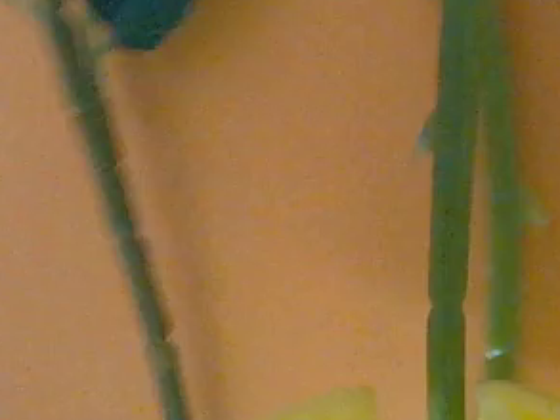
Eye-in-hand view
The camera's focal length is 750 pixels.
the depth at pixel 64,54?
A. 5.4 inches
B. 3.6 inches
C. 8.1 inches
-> A
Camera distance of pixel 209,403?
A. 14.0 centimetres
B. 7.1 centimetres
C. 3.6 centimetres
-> A
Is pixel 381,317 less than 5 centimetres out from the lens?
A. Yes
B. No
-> B
